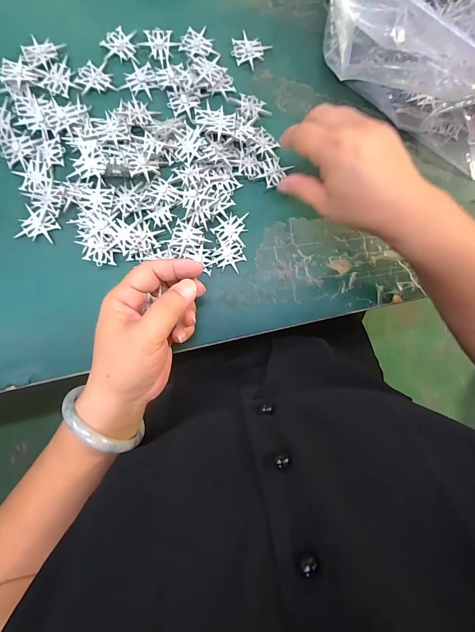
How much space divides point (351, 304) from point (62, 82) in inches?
13.83

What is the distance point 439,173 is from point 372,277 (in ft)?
0.437

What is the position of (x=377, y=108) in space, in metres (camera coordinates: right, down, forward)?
(0.143, -0.213, 0.321)

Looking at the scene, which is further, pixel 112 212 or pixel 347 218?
pixel 112 212

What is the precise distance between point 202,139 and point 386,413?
28.2 cm

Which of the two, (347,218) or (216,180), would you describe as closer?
(347,218)

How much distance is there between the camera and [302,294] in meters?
0.312

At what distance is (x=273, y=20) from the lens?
0.318 metres

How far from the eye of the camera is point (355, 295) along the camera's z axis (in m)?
0.318

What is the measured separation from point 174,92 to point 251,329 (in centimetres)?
24.3

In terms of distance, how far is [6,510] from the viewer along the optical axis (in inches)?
9.82

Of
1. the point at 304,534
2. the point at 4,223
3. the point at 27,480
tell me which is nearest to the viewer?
the point at 304,534

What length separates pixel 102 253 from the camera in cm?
28.6

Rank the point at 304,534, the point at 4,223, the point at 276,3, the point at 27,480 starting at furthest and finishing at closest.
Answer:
the point at 276,3 > the point at 4,223 > the point at 27,480 > the point at 304,534

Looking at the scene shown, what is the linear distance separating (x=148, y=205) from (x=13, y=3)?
0.233 meters

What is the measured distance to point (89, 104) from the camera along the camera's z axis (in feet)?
0.979

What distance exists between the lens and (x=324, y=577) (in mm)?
147

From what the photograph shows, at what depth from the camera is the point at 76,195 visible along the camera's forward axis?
287mm

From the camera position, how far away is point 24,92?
29.0 cm

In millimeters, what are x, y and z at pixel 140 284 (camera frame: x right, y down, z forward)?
(-73, -24, 235)

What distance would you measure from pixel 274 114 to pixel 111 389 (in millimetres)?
299

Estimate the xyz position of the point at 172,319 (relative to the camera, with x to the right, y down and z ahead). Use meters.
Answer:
(-0.046, 0.003, 0.220)
